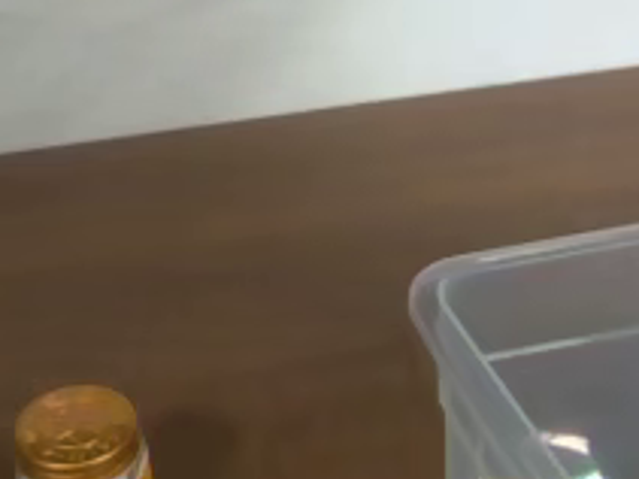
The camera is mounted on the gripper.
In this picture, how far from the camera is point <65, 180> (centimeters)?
57.7 cm

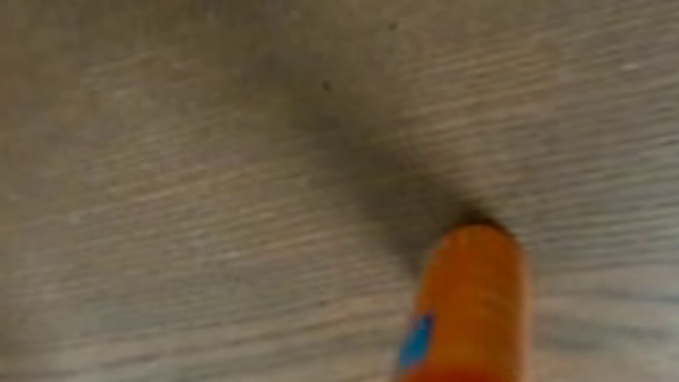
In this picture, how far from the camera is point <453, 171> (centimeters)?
20.7 cm

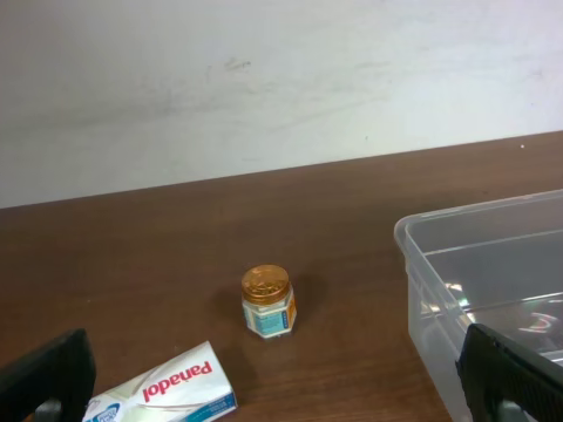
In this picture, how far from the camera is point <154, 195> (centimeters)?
61.9 cm

